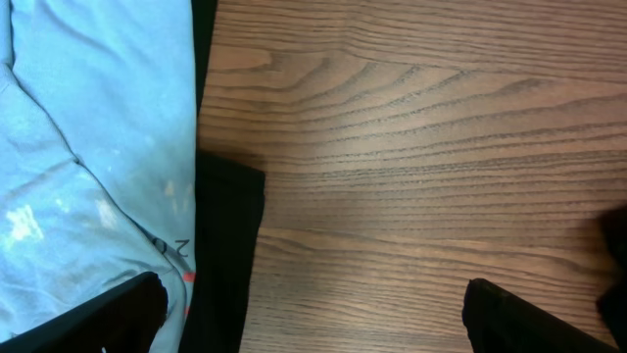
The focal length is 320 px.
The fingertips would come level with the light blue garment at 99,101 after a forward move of 135 millimeters.
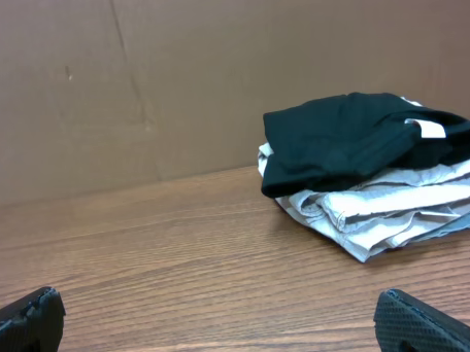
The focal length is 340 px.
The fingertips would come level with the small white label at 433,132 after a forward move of 253 millimeters.
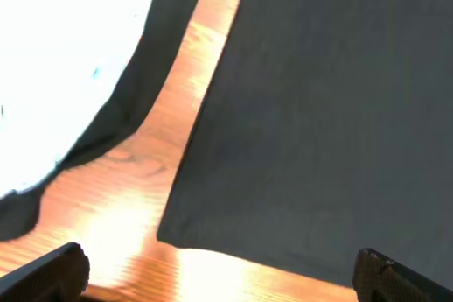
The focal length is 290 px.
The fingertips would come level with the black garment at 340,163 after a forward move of 249 millimeters.
